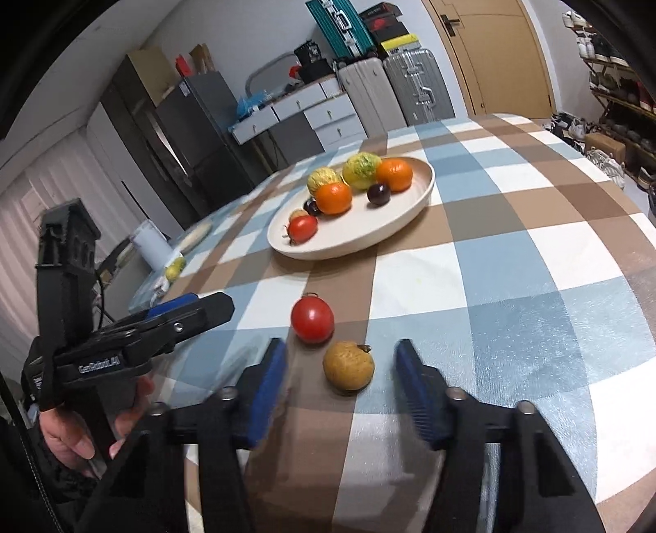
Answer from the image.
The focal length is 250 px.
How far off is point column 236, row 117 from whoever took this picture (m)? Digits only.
1.812

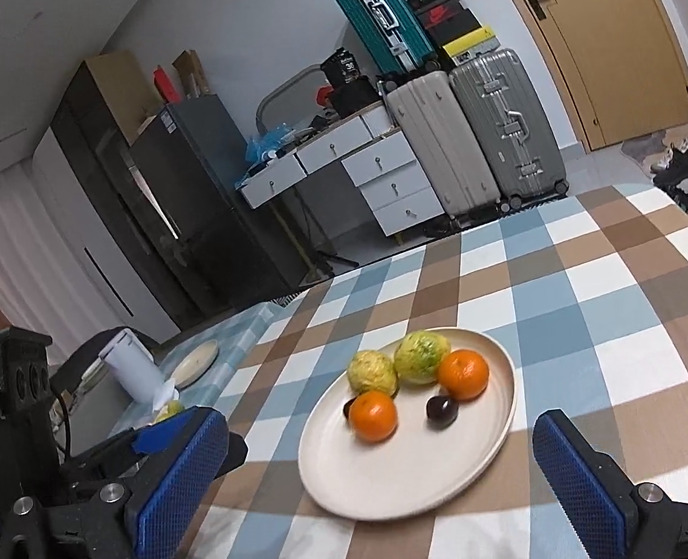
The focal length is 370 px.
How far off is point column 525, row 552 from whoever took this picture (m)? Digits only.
0.152

